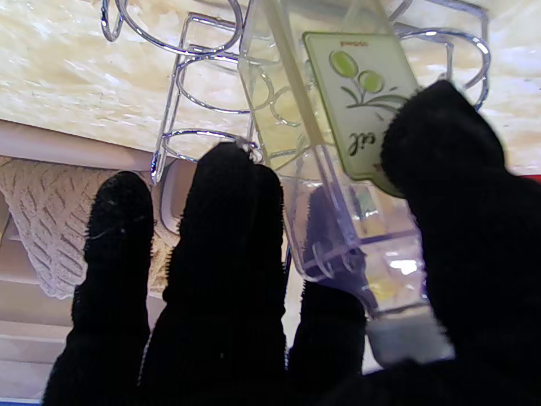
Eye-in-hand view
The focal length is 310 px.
The olive label at 349,141 is at a depth of 94mm.
The surface at 5,371 has a depth from the camera of 308mm.
Along the camera's viewing axis, the surface at 34,64 is 242mm out.
The depth at the surface at 420,65 is 190mm.
For the surface at 384,194 versus the surface at 118,92, closer to the camera is the surface at 384,194.
The z-distance from the camera to the surface at 101,50 is 214mm.
